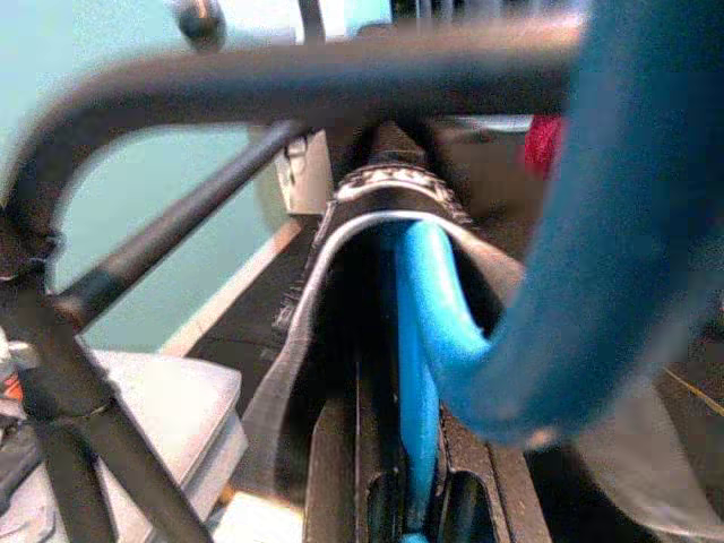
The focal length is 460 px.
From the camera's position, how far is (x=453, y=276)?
65mm

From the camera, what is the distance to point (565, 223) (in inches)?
2.04

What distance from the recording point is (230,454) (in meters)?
0.859

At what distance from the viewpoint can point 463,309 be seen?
62 mm

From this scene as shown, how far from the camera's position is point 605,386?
2.15 inches

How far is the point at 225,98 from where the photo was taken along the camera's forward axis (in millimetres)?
60

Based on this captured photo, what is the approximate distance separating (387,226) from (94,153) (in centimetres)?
5.4

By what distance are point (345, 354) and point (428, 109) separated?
0.043 m

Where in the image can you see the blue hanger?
(421, 327)

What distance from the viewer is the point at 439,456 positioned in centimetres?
6.6

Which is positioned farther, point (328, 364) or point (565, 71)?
point (328, 364)

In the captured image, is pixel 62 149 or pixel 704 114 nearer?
pixel 704 114

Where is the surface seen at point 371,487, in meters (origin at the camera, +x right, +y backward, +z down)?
(0.001, -0.065, 0.032)

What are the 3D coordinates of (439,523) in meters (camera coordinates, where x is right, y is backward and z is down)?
(0.012, -0.068, 0.039)

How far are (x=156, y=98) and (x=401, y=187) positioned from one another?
0.141ft

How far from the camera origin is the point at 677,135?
0.154 ft
